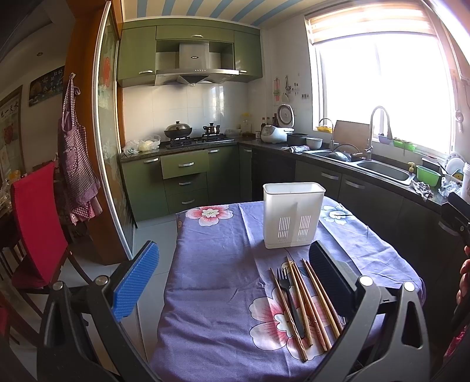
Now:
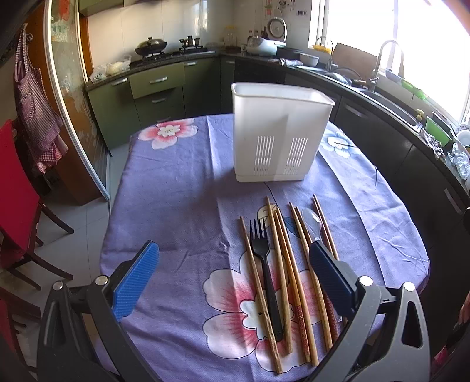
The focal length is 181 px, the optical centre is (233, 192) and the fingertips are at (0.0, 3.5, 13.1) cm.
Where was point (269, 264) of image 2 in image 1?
[291, 293]
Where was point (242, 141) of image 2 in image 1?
[270, 221]
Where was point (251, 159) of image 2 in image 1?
[276, 233]
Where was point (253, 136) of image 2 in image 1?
[277, 218]
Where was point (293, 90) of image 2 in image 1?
[300, 186]
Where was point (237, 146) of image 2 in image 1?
[267, 225]
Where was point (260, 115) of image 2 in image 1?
[281, 205]
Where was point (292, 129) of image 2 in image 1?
[300, 211]
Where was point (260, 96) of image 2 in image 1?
[281, 193]
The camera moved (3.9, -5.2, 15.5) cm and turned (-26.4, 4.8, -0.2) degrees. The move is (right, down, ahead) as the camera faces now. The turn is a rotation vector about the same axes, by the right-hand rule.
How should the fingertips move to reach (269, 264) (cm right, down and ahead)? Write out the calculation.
Same point in image 1: (291, 293)
Lens distortion: too large to triangulate
Depth by eye: about 22.3 cm
Right of the camera: about 4.8 cm
Down from the camera: about 9.6 cm
From the fingertips = (right, down, depth) - fingertips = (4.8, 9.6, 22.3) - (0.0, 3.5, 13.1) = (4.8, 6.1, 9.2) cm
Between the fingers? no
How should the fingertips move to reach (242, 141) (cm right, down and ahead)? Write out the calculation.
Same point in image 1: (270, 221)
Lens distortion: too large to triangulate
Depth by eye: about 25.1 cm
Right of the camera = (x - centre x) * depth / focal length = (242 - 233) * 25.1 / 181 = 1.2 cm
Down from the camera = (y - centre y) * depth / focal length = (141 - 192) * 25.1 / 181 = -7.1 cm
From the fingertips = (right, down, depth) - fingertips = (1.2, -7.1, 25.1) - (0.0, 3.5, 13.1) = (1.2, -10.6, 12.0) cm
Between the fingers? no
